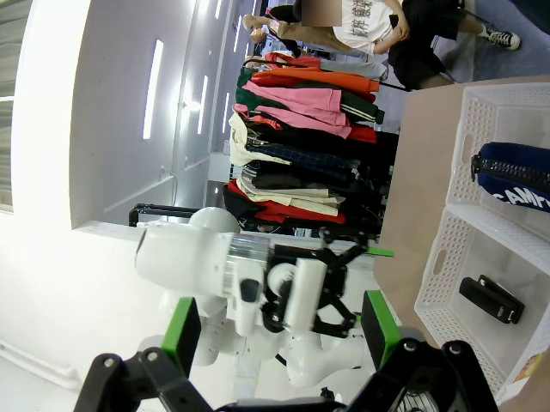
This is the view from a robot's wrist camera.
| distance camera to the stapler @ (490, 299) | 0.4 meters |
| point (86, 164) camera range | 1.9 meters |
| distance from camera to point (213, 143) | 5.6 meters |
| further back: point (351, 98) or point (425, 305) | point (351, 98) |
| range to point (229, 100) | 5.7 meters |
